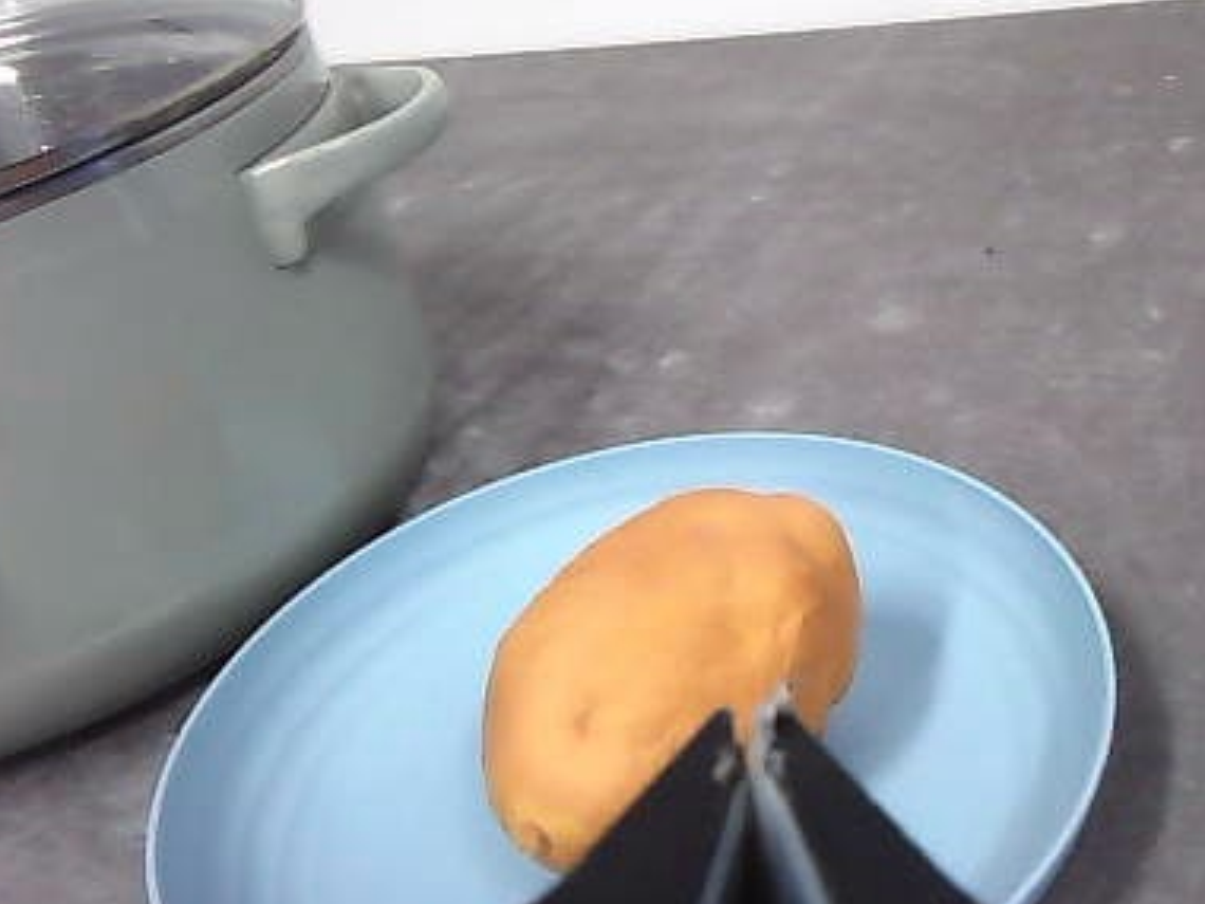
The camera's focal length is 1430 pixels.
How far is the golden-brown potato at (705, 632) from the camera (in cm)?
28.5
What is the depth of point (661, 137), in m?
0.684
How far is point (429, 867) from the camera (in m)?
0.293
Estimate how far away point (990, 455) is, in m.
0.402
